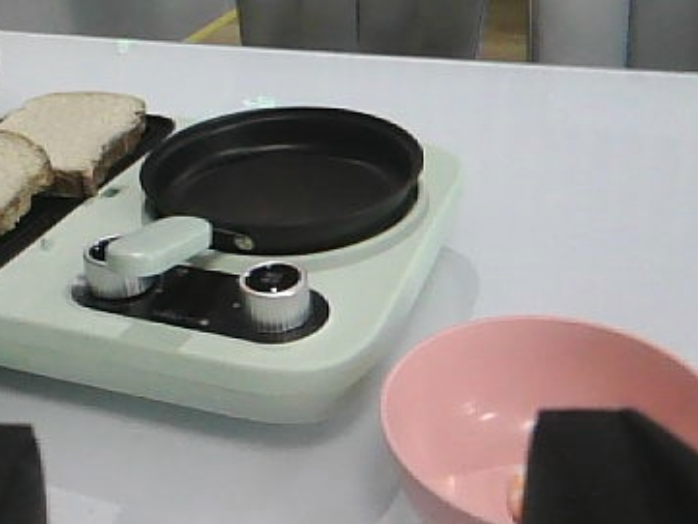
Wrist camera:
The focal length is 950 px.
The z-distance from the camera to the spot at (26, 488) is 100 mm.
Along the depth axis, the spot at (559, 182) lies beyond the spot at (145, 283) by 233 mm.
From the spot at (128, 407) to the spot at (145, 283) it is 68 mm.
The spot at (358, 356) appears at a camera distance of 419 mm.
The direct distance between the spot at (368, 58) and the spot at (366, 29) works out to 929 mm.
